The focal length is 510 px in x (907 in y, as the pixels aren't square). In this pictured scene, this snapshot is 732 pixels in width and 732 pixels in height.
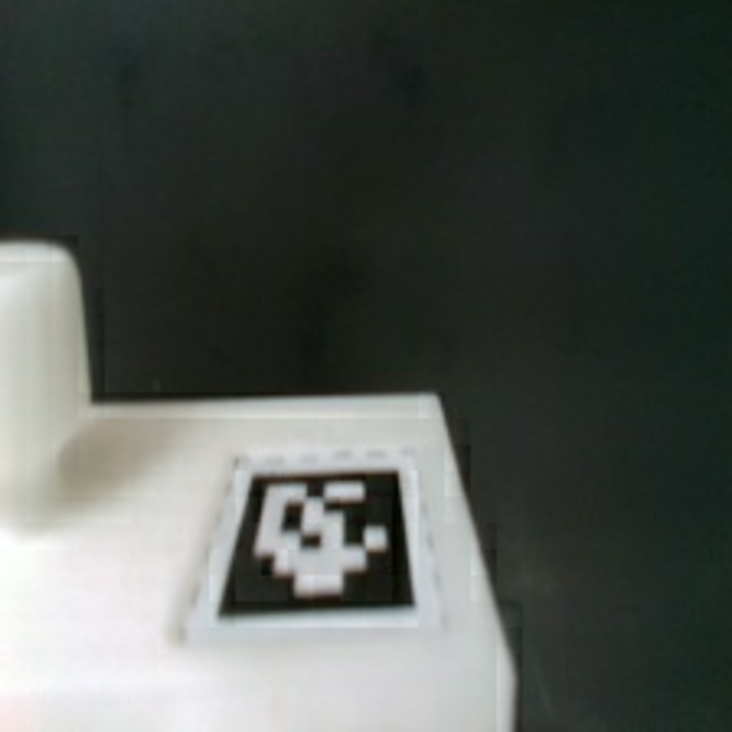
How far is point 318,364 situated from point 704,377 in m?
0.11

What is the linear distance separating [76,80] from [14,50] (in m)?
0.01

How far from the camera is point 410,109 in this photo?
0.13 meters

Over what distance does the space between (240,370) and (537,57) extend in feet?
0.29

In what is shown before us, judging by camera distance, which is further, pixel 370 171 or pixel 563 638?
pixel 563 638

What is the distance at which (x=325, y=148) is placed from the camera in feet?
0.42

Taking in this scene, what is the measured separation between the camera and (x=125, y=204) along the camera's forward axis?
5.10 inches

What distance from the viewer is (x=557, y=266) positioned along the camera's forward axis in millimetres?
136

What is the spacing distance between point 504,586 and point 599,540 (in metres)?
0.03

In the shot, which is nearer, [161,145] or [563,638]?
[161,145]

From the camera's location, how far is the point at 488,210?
13.3 cm

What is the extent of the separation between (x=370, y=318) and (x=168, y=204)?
0.176ft

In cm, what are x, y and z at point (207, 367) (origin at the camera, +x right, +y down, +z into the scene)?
(-4.3, 0.1, 13.7)

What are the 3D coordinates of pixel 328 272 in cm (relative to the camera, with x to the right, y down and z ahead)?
(-1.1, -1.3, 13.4)

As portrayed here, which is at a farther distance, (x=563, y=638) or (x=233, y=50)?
(x=563, y=638)

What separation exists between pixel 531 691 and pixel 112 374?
129 mm

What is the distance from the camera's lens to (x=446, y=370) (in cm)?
13.9

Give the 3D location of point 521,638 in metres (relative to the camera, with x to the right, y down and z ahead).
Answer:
(0.044, 0.046, 0.153)

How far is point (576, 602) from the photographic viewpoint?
152 mm

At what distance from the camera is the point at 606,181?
0.435 feet

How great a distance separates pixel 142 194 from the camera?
12.9 centimetres
